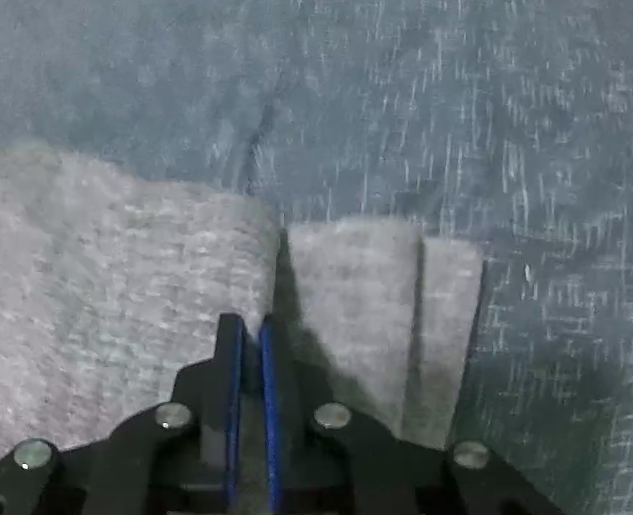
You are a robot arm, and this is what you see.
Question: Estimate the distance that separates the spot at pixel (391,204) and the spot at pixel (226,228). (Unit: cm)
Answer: It's about 7.9 centimeters.

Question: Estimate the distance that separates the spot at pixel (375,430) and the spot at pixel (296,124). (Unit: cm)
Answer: It's about 15.9 centimeters.

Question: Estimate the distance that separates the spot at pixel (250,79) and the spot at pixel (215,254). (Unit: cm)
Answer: It's about 12.9 centimeters.

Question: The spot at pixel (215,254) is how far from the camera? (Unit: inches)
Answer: 5.0 inches or so.

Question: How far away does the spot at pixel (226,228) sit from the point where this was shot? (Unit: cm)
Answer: Roughly 13.0 centimeters.

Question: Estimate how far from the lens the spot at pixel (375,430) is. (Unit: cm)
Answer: Roughly 7.6 centimeters from the viewpoint.

